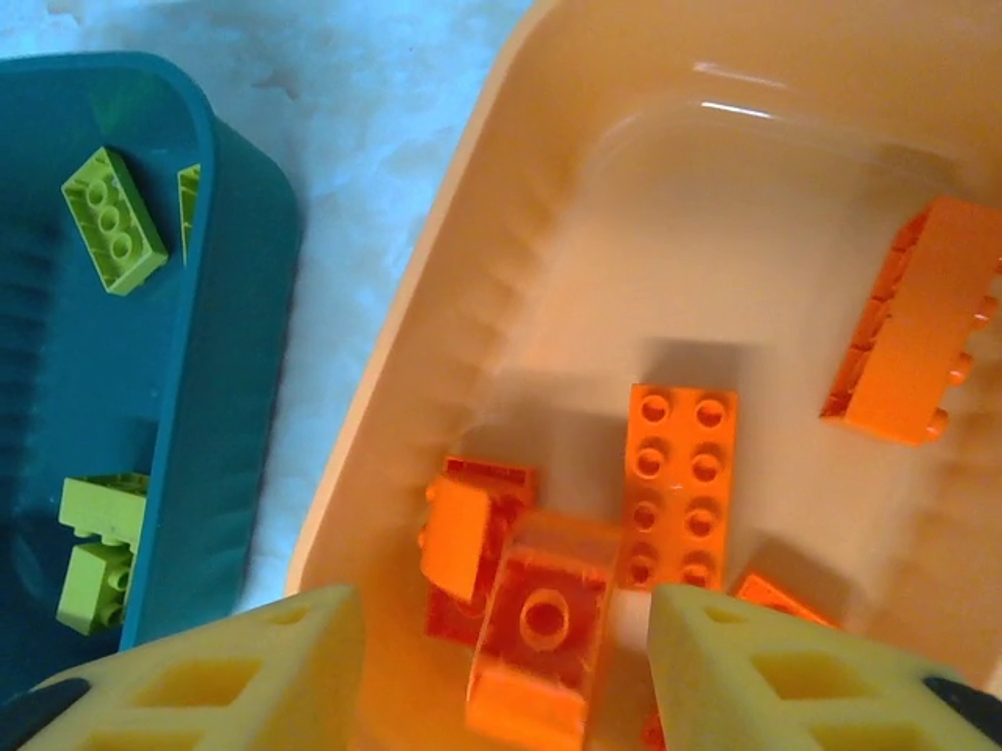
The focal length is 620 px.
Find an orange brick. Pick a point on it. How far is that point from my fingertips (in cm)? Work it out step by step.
Where the fingertips would meet: at (505, 614), depth ≈ 9.3 cm
Orange brick: at (680, 434), depth ≈ 18.9 cm
Ahead = object depth - fingertip depth = 18.9 - 9.3 = 9.6 cm
Right of the fingertips ≈ 5.4 cm
Down from the fingertips ≈ -1.9 cm
Total distance = sqrt(ahead^2 + right^2 + down^2) = sqrt(9.6^2 + 5.4^2 + (-1.9)^2) = 11.2 cm
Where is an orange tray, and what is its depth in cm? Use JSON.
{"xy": [683, 183], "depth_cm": 20.8}
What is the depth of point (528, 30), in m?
0.165
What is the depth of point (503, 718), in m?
0.160
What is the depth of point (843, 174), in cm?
19.2
